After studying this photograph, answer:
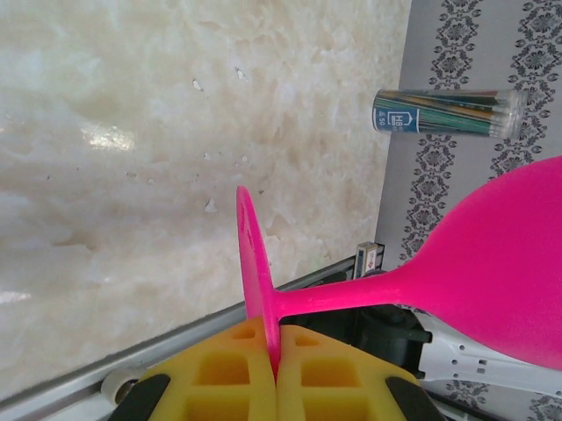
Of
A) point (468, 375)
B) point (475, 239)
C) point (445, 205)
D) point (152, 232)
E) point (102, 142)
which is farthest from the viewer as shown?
point (445, 205)

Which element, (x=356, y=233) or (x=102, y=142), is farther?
(x=356, y=233)

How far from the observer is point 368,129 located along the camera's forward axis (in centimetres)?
55.7

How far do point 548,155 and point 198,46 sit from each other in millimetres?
612

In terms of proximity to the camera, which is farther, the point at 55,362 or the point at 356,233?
the point at 356,233

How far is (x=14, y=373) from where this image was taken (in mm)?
191

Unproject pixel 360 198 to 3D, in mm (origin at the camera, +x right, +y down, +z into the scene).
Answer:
(143, -25, 581)

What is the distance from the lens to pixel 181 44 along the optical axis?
9.50 inches

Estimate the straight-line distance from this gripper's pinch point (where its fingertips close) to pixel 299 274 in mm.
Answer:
359

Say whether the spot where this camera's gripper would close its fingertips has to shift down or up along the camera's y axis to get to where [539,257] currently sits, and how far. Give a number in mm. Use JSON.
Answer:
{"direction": "up", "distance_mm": 22}

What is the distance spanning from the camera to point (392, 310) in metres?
0.401

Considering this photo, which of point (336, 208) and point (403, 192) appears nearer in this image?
point (336, 208)

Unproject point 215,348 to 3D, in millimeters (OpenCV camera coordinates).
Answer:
(-13, 29, 74)

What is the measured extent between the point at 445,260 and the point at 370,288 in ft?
0.079

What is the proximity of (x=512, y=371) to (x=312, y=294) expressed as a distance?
1.278ft

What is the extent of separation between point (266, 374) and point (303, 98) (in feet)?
1.171

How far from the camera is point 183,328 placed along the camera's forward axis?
0.962 feet

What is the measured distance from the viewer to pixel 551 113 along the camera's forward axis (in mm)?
572

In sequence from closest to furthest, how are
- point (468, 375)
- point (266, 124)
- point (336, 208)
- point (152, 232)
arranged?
point (152, 232), point (266, 124), point (468, 375), point (336, 208)

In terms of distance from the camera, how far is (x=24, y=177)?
17.8 centimetres

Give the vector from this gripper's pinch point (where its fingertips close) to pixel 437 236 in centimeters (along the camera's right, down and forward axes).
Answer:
(5.1, -2.7, 1.7)

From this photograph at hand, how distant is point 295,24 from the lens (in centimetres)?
34.6

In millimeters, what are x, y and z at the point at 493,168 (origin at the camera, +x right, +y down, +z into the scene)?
(397, -81, 623)

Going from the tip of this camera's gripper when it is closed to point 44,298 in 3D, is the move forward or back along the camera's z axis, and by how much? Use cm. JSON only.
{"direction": "forward", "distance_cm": 10.3}

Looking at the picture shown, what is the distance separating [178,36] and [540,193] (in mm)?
233

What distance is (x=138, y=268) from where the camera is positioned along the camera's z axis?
0.245 metres

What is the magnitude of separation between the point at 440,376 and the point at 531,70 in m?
0.538
